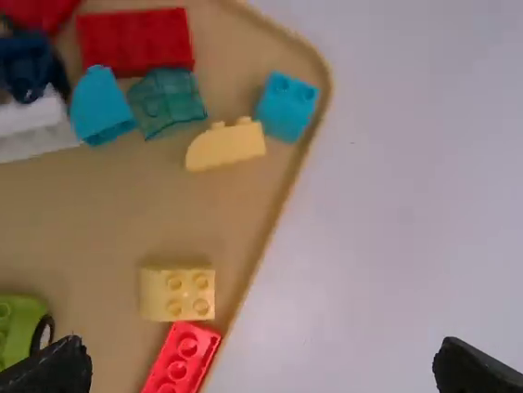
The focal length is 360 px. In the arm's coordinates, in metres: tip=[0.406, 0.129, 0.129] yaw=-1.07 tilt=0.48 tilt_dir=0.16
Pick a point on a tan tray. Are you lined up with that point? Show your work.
Tan tray: pixel (57, 232)
Where the gripper would land: (220, 276)
Error right in the picture ~ -0.103 m
Error up in the picture ~ 0.030 m
Picture right, in the arm's axes = (cos(yaw), sin(yaw)) = (cos(-1.07), sin(-1.07)) = (0.480, -0.877)
Picture up, in the arm's axes = (-sin(yaw), cos(yaw)) = (0.877, 0.480)
Move = error right * picture right + error up * picture up = -0.103 * (0.480, -0.877) + 0.030 * (0.877, 0.480) = (-0.023, 0.105) m
New position = tip + move = (0.406, 0.129) + (-0.023, 0.105) = (0.383, 0.234) m
Length of the move = sqrt((-0.023)**2 + 0.105**2) = 0.107 m
Lined up (within 0.02 m)? 0.107 >= 0.02, so no
